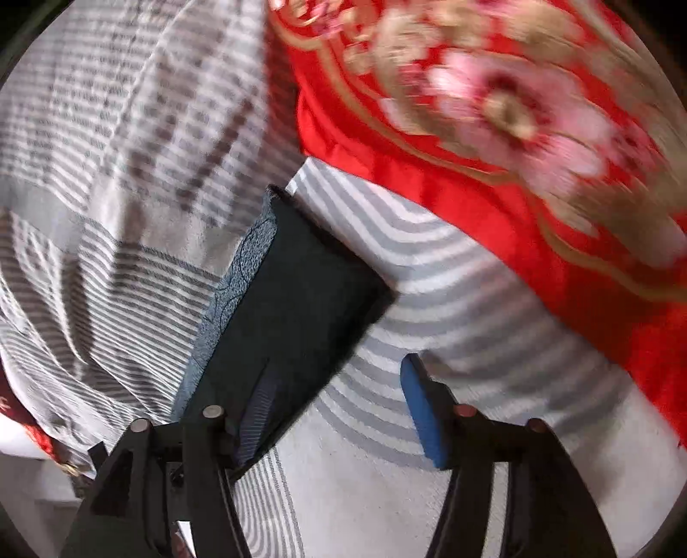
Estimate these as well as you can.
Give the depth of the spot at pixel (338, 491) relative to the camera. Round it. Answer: I'd say 0.15 metres.
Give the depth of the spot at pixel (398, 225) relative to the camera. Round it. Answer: I'd say 0.16 metres.
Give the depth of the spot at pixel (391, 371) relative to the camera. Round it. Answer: I'd say 0.14 metres.
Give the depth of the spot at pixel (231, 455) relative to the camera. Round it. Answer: I'd say 0.07 metres.
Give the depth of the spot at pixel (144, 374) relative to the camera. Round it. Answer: I'd say 0.33 metres.
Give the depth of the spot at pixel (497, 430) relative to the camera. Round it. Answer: I'd say 0.07 metres.
